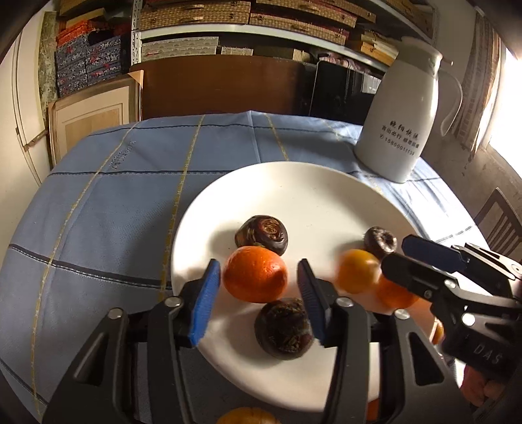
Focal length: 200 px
How much jaw opening does the big orange at (254, 273) require?
[1] 4.0 cm
[2] 2.6 cm
Answer: 1
